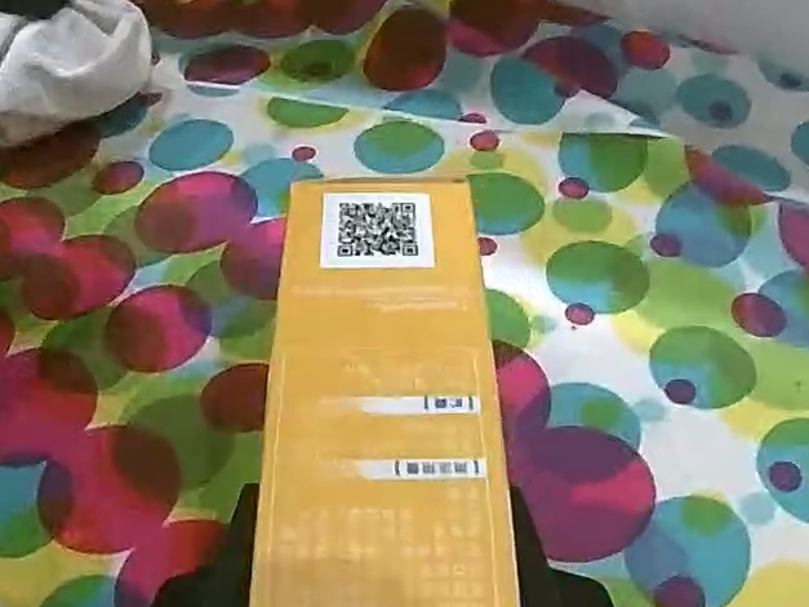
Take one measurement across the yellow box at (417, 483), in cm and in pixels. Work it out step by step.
Actual size: about 2.9 cm
Edge pixels: (262, 483), (507, 483)
Apparent size = 507 - 262 = 245 px
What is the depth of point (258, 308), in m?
0.178
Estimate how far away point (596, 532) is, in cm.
13.8
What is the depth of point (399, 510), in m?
0.089
